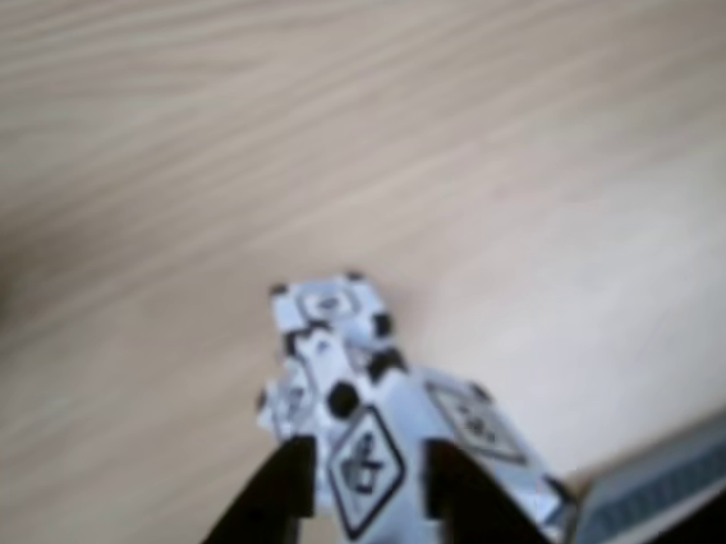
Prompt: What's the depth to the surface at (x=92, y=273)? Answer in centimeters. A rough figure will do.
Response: 20

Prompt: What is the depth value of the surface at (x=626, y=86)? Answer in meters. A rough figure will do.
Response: 0.14

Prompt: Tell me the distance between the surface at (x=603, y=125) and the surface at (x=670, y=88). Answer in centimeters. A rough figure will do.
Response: 3

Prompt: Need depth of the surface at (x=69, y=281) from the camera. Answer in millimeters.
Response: 199

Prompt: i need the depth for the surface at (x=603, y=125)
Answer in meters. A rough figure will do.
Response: 0.15

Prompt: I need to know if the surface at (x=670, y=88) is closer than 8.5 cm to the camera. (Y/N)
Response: N.

